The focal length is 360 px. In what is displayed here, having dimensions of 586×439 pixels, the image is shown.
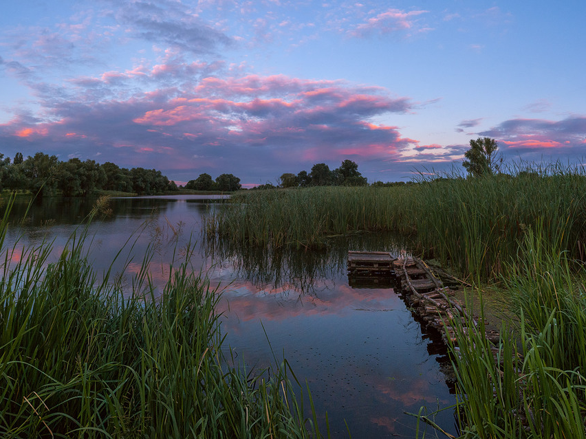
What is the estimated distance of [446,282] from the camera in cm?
708

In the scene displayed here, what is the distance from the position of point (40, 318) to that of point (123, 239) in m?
10.00

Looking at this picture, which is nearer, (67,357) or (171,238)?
(67,357)

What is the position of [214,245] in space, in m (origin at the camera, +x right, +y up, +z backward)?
(-2.53, -0.85, -11.63)

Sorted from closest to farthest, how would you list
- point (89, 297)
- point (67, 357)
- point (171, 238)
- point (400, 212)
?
point (67, 357) < point (89, 297) < point (171, 238) < point (400, 212)

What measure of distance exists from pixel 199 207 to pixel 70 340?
97.1 ft

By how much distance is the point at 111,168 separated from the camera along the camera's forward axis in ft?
184

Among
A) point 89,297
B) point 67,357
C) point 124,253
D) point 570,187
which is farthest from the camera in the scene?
point 124,253

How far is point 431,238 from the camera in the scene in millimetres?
9229

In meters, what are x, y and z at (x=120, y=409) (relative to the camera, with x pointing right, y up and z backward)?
(-1.04, -1.15, -2.16)

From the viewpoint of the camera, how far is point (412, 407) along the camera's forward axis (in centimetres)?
345

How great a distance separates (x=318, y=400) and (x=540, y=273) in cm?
240

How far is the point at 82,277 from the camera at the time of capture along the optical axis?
136 inches

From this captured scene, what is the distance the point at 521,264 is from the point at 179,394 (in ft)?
17.6

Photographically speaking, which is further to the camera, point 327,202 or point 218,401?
point 327,202

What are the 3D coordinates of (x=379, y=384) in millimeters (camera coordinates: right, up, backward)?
(895, -1720, -3809)

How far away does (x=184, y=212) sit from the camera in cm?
2356

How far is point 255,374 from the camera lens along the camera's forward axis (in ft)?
12.3

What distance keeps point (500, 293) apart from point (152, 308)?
13.5 feet

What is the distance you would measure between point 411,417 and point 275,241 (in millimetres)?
7984

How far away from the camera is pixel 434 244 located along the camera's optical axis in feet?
29.4

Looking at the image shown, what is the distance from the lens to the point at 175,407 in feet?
7.26

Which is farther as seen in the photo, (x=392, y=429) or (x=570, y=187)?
(x=570, y=187)
